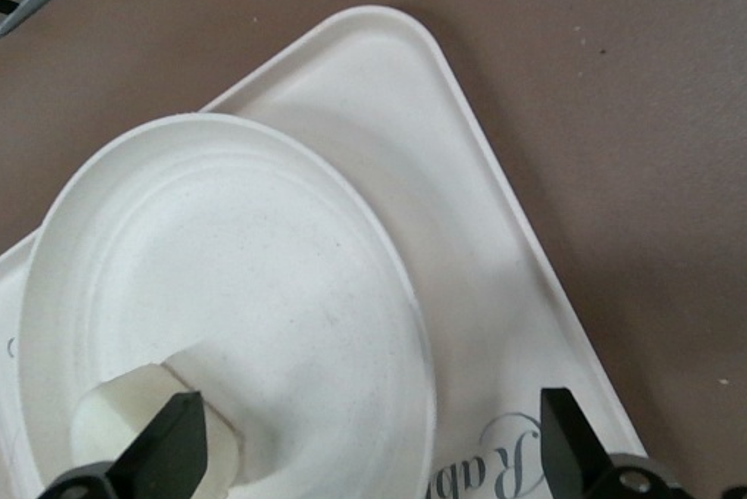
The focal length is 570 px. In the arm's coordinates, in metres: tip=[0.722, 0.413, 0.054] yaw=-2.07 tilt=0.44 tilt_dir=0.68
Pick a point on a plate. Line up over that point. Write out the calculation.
Plate: at (206, 248)
Spot straight below the gripper: (431, 361)
Error right in the picture ≈ -0.099 m
Error up in the picture ≈ 0.040 m
Picture right, in the arm's axes = (cos(yaw), sin(yaw)) = (cos(-2.07), sin(-2.07)) = (-0.479, -0.878)
Picture up, in the arm's axes = (-sin(yaw), cos(yaw)) = (0.878, -0.479)
Move = error right × picture right + error up × picture up = -0.099 × (-0.479, -0.878) + 0.040 × (0.878, -0.479) = (0.083, 0.068) m
Goal = tip + move = (0.722, 0.413) + (0.083, 0.068) = (0.805, 0.481) m
Length of the move = √(0.083² + 0.068²) = 0.107 m
Lined up before moving (within 0.02 m)? 0.107 ≥ 0.02, so no
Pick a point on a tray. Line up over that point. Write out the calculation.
Tray: at (366, 90)
Spot straight below the gripper: (431, 361)
Error right in the picture ≈ -0.025 m
Error up in the picture ≈ 0.102 m
Picture right, in the arm's axes = (cos(yaw), sin(yaw)) = (cos(-2.07), sin(-2.07)) = (-0.479, -0.878)
Picture up, in the arm's axes = (-sin(yaw), cos(yaw)) = (0.878, -0.479)
Move = error right × picture right + error up × picture up = -0.025 × (-0.479, -0.878) + 0.102 × (0.878, -0.479) = (0.102, -0.027) m
Goal = tip + move = (0.722, 0.413) + (0.102, -0.027) = (0.824, 0.386) m
Length of the move = √(0.102² + (-0.027)²) = 0.106 m
Lined up before moving (within 0.02 m)? 0.106 ≥ 0.02, so no
